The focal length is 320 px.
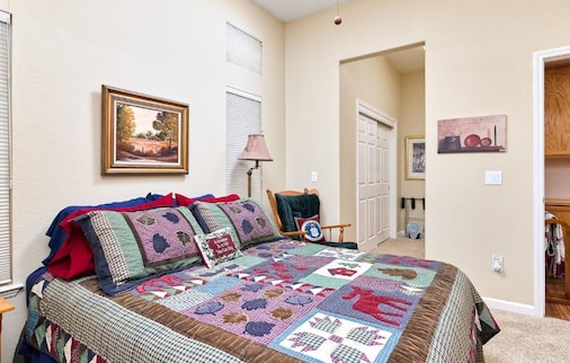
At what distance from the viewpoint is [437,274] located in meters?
1.72

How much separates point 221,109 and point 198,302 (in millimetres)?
2115

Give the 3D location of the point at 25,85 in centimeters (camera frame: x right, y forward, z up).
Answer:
(-150, 178, 56)

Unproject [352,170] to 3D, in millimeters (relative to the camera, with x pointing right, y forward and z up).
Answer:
(865, 4101, 142)

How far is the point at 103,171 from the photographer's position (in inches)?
84.6

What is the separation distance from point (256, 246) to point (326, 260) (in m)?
0.62

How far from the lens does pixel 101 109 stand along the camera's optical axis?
7.02ft

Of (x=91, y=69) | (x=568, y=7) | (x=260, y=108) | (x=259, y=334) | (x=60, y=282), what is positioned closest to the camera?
(x=259, y=334)

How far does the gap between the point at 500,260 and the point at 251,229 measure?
87.5 inches

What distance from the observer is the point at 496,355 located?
2138mm

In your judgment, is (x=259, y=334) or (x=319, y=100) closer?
(x=259, y=334)

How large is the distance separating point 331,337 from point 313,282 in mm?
550

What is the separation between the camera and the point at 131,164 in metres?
2.29

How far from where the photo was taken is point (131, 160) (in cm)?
230

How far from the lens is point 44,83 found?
1864mm

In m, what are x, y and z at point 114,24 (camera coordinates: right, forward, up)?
(-1.23, 2.21, 1.13)

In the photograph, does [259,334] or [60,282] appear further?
[60,282]

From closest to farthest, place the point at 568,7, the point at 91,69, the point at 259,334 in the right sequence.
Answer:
1. the point at 259,334
2. the point at 91,69
3. the point at 568,7

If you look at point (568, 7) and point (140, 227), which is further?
point (568, 7)

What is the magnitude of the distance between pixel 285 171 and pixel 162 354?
10.2 ft

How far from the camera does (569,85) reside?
351cm

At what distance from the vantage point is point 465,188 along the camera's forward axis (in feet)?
9.70

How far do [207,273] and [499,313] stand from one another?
2547 millimetres
